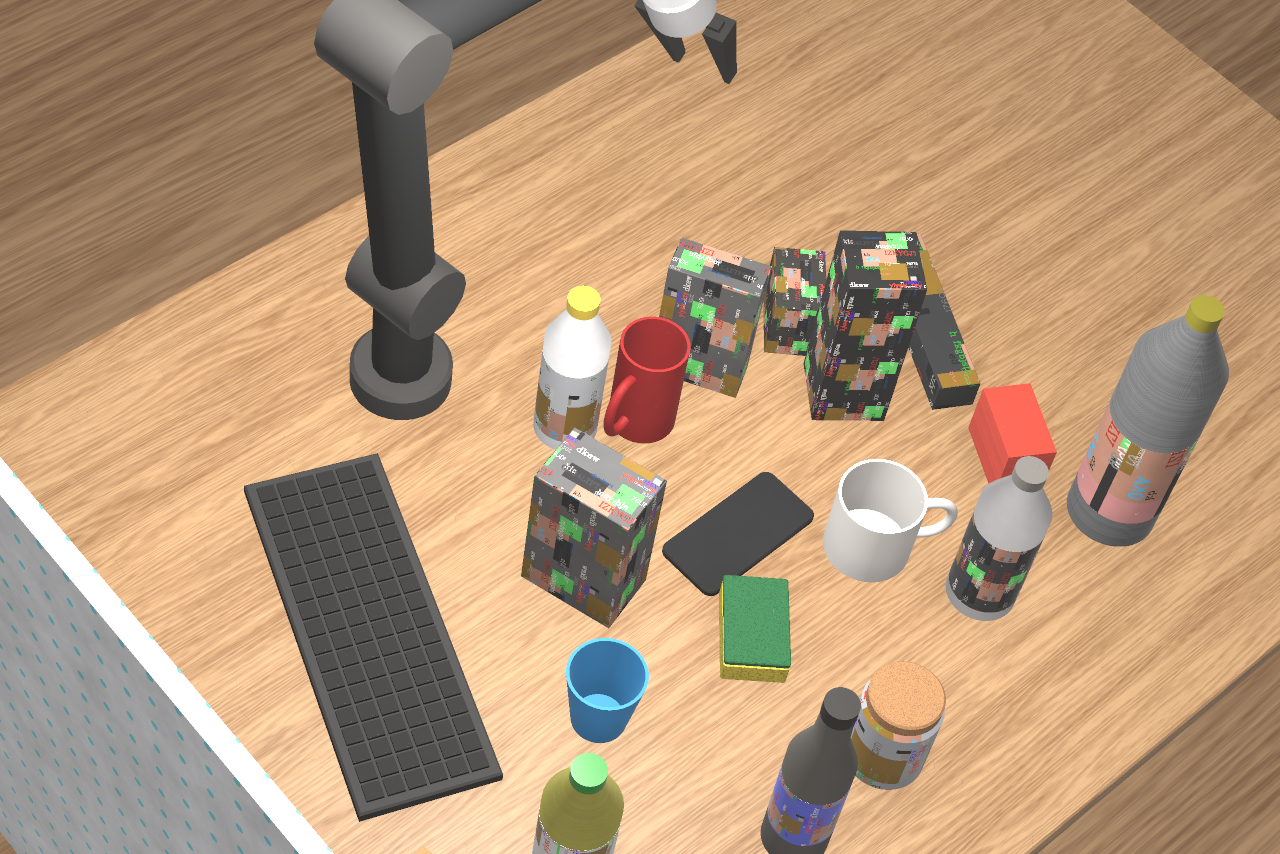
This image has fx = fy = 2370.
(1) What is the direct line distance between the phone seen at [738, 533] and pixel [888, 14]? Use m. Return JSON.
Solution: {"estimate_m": 0.76}
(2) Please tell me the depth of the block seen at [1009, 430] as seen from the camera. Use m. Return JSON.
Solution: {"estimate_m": 2.27}
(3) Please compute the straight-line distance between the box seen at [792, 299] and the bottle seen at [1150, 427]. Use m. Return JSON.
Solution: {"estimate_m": 0.39}
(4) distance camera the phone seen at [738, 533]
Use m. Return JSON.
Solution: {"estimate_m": 2.24}
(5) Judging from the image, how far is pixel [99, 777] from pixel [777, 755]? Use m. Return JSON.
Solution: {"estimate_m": 0.61}
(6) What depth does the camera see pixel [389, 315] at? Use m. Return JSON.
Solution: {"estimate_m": 2.16}
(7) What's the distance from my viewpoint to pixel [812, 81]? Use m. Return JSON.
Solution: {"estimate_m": 2.62}
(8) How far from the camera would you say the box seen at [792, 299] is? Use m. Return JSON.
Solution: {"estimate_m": 2.33}
